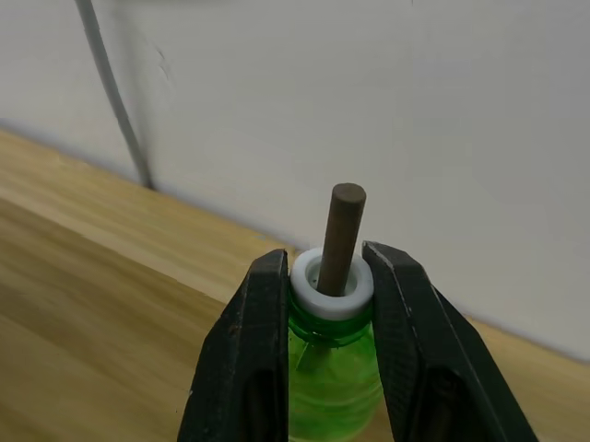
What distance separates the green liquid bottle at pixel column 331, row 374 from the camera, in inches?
3.7 inches
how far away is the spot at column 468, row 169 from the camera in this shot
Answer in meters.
0.156 meters
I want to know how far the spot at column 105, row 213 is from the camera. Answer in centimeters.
24.3 centimeters
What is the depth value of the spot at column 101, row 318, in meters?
0.187 meters
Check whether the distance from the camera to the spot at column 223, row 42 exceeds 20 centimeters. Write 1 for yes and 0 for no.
0
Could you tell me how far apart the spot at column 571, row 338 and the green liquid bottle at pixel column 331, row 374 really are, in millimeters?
162 millimeters
